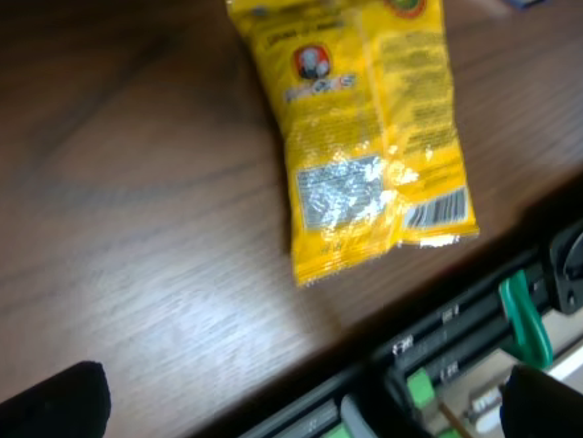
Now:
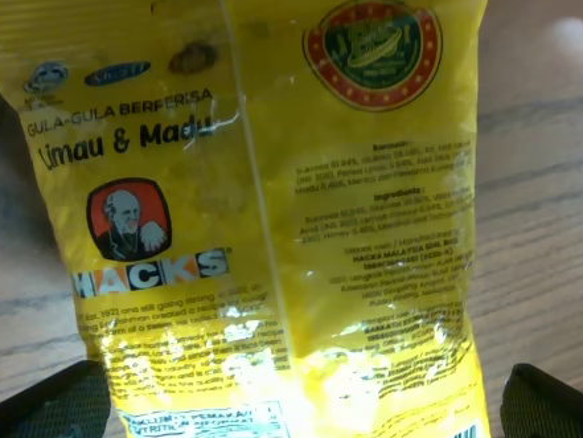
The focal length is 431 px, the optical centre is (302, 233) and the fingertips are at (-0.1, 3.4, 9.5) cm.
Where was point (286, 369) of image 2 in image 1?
[381, 133]
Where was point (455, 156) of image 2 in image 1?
[441, 36]
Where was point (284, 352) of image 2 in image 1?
[380, 124]
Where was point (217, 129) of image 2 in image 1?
[346, 23]
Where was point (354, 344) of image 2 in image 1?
[409, 121]
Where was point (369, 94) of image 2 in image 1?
[404, 11]
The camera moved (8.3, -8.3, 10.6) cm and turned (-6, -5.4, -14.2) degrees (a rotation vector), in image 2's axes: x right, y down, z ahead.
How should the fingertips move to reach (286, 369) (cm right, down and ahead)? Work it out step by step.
In image 1: (381, 133)
Lens distortion: small
With the camera's turn undone = (381, 133) rotated by (6, 5.4, 14.2) degrees = (456, 110)
Parallax in y = 110 - 369 = -259 px
Pixels from centre = 110 - 233 = -123 px
Depth = (focal length * move down - pixels from centre * move ahead) / parallax = (431 * (-8.3) - (-123) * 10.6) / (-259) = (-3577.3 - (-1303.8)) / (-259) = -2273.5 / (-259) = 8.8 cm
Right of the camera = (x - centre x) * depth / focal length = (286 - 302) * 8.8 / 431 = -0.3 cm
Down from the camera = (y - centre y) * depth / focal length = (369 - 233) * 8.8 / 431 = 2.8 cm
Offset = (right, down, depth) - fingertips = (-0.3, 2.8, 8.8) - (-0.1, 3.4, 9.5) = (-0.2, -0.6, -0.7) cm
Would closing now pinch that exact spot? yes
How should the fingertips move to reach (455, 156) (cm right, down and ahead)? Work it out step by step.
In image 1: (441, 36)
Lens distortion: small
With the camera's turn undone = (441, 36) rotated by (6, 5.4, 14.2) degrees = (551, 19)
Parallax in y = 19 - 156 = -137 px
Pixels from centre = 19 - 233 = -214 px
Depth = (focal length * move down - pixels from centre * move ahead) / parallax = (431 * (-8.3) - (-214) * 10.6) / (-137) = (-3577.3 - (-2268.4)) / (-137) = -1308.9 / (-137) = 9.6 cm
Right of the camera = (x - centre x) * depth / focal length = (455 - 302) * 9.6 / 431 = 3.4 cm
Down from the camera = (y - centre y) * depth / focal length = (156 - 233) * 9.6 / 431 = -1.7 cm
Offset = (right, down, depth) - fingertips = (3.4, -1.7, 9.6) - (-0.1, 3.4, 9.5) = (3.5, -5.1, 0.1) cm
Would closing now pinch that exact spot? no
